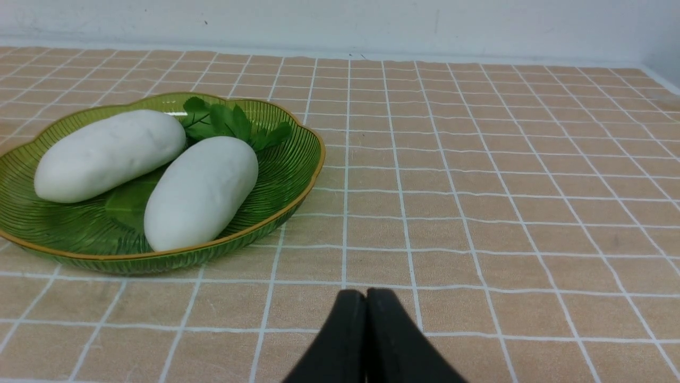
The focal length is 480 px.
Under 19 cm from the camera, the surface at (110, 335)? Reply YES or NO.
NO
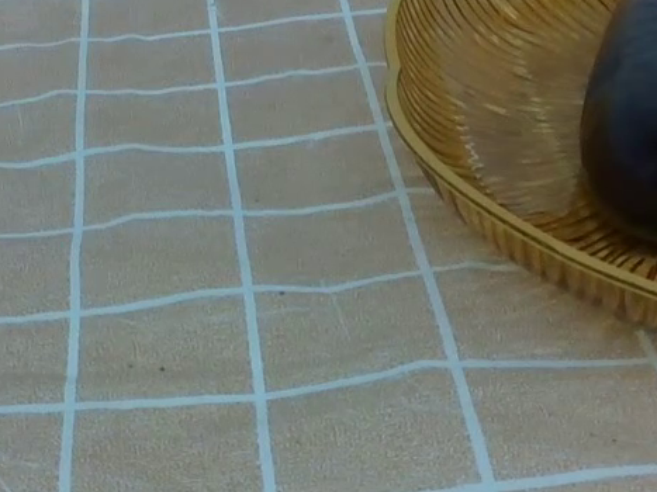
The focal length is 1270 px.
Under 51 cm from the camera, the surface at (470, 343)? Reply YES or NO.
YES
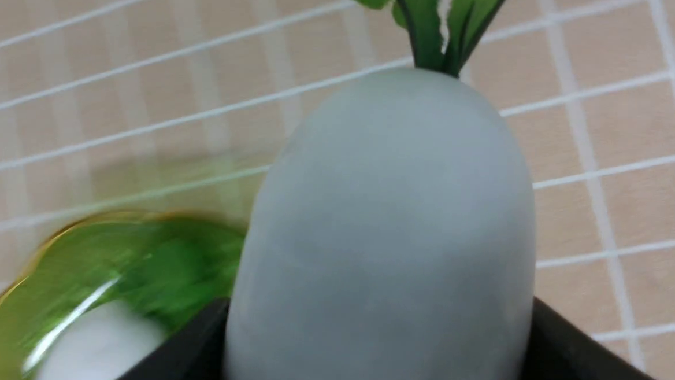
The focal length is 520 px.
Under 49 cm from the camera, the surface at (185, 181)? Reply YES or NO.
YES
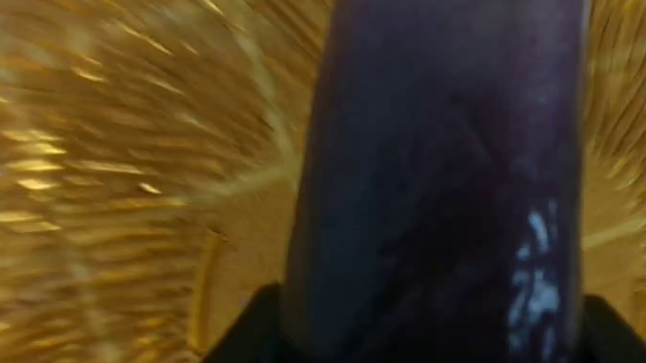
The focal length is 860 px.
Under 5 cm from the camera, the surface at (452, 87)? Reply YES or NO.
NO
